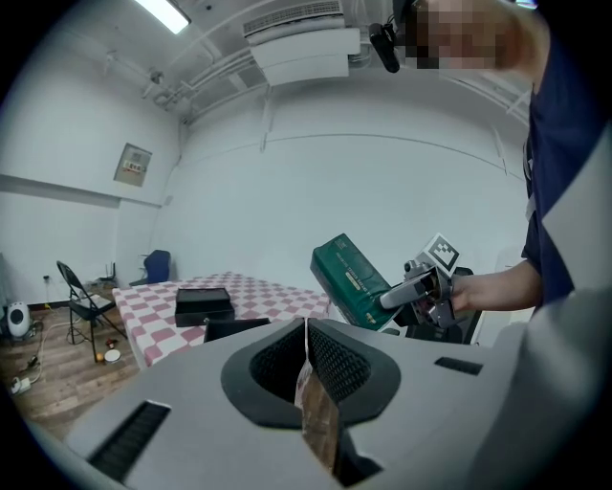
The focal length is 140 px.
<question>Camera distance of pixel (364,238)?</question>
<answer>103.3 cm</answer>
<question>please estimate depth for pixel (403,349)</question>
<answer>5.2 cm</answer>
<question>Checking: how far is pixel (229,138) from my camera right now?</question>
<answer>145.4 cm</answer>
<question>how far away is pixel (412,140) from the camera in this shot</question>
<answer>92.1 cm</answer>
